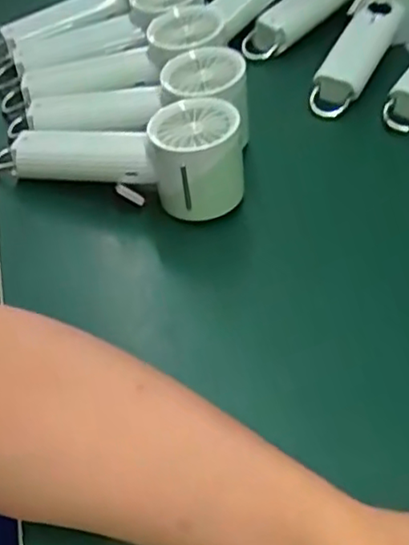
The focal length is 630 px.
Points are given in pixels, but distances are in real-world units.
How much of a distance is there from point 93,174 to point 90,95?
3.24 inches

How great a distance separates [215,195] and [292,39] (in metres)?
0.247

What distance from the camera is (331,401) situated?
1.517 ft

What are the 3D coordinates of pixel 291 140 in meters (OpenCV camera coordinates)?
(0.072, -0.110, 0.551)

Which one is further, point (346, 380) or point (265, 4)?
point (265, 4)

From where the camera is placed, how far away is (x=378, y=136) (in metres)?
0.546

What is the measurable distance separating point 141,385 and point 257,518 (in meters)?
0.079

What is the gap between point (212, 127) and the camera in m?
0.437

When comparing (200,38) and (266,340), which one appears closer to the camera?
(266,340)

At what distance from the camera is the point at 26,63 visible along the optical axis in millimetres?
553

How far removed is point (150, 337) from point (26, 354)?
0.399 feet

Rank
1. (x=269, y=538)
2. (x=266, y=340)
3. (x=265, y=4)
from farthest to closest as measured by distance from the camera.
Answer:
(x=265, y=4)
(x=266, y=340)
(x=269, y=538)

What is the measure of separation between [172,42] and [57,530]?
38.1cm

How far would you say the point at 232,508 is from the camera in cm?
25.0

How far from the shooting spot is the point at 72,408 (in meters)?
0.274

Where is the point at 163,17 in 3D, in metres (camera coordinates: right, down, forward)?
(-0.035, -0.210, 0.546)

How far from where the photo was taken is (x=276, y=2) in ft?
2.034

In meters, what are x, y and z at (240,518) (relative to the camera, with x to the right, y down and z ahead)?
(0.015, 0.100, 0.249)

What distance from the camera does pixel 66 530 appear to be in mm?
294

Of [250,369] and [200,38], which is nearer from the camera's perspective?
[250,369]

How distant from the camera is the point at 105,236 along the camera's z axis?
469mm

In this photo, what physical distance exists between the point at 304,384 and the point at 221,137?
0.598 ft

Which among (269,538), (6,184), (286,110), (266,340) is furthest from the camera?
(286,110)
